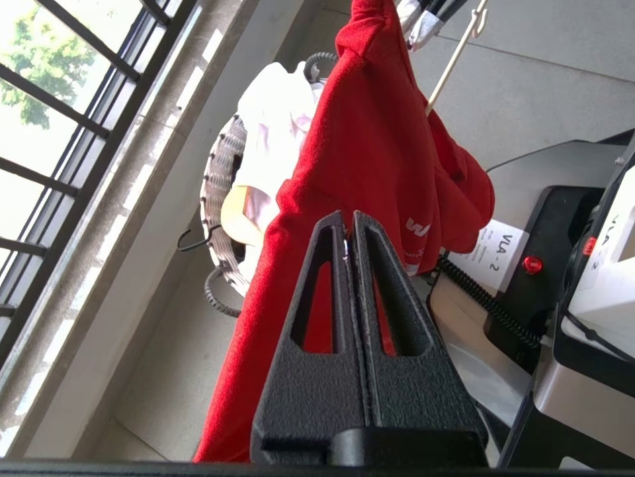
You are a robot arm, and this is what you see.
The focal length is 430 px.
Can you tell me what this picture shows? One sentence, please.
A black gripper is holding up a red garment near a woven basket with pale cloth in it, beside a barred window and some robotic equipment.

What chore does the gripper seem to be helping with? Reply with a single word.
Laundry

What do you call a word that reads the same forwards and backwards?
A palindrome

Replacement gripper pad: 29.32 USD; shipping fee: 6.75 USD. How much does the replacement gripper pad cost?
29.32 USD

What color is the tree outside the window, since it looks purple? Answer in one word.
Green

In this picture, how far from the camera is the laundry basket at pixel 215,192? Roughly is fine.
Approximately 77 cm

